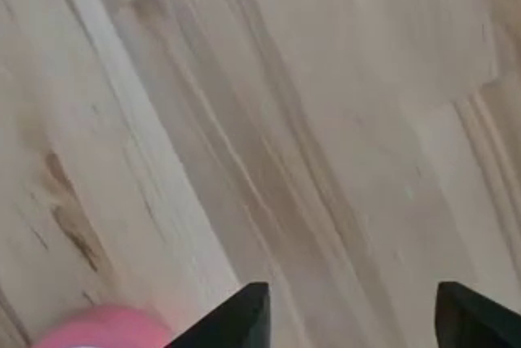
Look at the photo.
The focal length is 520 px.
The z-distance from the camera to the pink tape roll at column 115, row 334 is 8 inches.
The horizontal offset in the image from the tool tip to the pink tape roll at column 115, row 334 is 3 inches to the left.
In the wrist view, the vertical jog that puts the tool tip in line with the pink tape roll at column 115, row 334 is 2 inches down.
